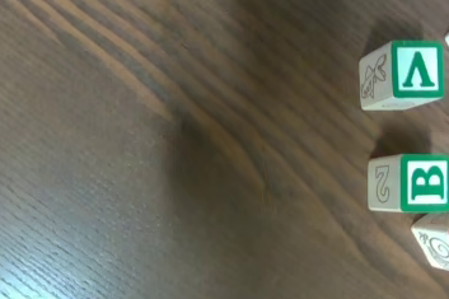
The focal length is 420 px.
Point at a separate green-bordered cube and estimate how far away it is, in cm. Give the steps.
Location: (426, 168)
Endpoints: (426, 154), (426, 211)
Size in pixels = 211 - 154 = 57 px
Physical size ≈ 3.0 cm
Depth = focal length · physical size / size in pixels = 420 · 3.0 / 57 = 22.1 cm
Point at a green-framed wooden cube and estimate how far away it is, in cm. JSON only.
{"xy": [403, 66], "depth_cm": 21.4}
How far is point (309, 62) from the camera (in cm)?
23.9
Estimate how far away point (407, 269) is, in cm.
24.8
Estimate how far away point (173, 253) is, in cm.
23.0
